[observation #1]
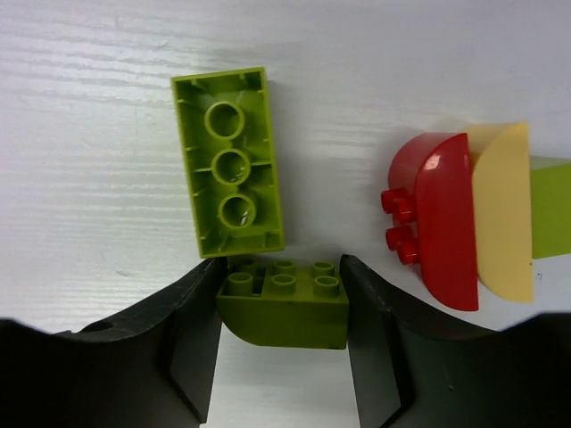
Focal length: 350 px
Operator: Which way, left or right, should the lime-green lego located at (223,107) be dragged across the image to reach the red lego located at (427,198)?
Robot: Right
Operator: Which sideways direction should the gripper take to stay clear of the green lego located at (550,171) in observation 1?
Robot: Left
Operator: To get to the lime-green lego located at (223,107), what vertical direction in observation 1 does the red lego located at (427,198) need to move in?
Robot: Up
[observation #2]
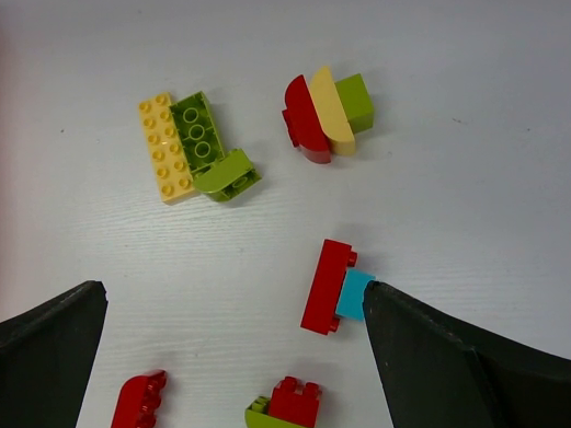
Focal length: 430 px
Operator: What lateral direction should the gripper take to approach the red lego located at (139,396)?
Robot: Left
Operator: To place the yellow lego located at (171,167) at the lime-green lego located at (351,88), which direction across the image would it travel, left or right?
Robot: Right
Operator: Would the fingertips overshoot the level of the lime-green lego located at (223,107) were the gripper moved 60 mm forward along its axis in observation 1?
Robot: Yes
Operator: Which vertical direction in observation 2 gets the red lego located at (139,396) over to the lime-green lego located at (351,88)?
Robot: Up
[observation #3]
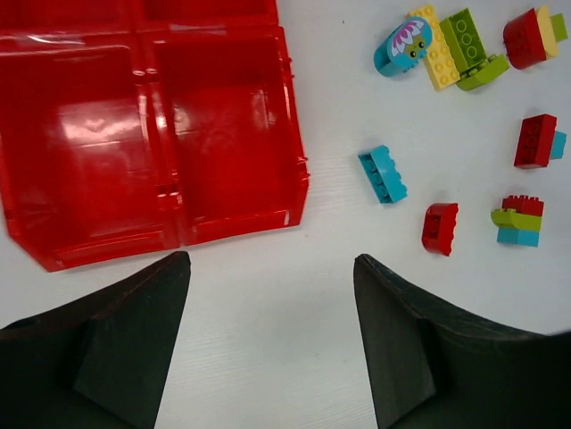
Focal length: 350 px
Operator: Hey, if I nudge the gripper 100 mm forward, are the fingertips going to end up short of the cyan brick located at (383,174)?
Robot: Yes
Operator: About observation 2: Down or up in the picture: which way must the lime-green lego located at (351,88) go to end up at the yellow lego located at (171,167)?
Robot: Down
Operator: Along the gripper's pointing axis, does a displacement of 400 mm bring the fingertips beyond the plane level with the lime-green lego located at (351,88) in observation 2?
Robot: Yes
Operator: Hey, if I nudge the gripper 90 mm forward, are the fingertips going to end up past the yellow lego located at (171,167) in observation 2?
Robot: No
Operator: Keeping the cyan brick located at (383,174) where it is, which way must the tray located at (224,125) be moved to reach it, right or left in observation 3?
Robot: Right
